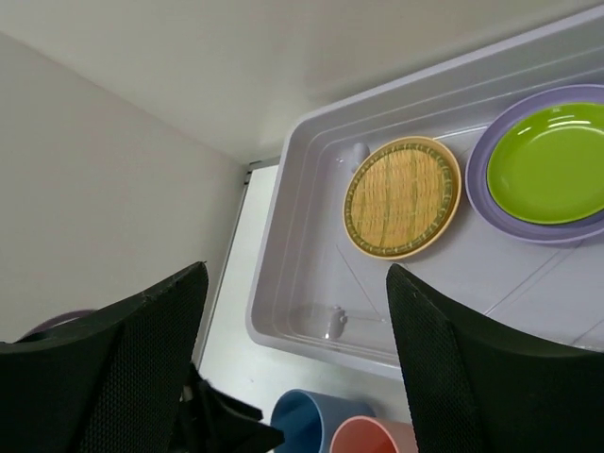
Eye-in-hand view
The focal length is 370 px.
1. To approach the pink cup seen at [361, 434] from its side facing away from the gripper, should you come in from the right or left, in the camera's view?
Right.
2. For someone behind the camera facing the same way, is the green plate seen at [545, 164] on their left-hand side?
No.
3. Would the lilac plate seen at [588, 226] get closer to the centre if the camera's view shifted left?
No.
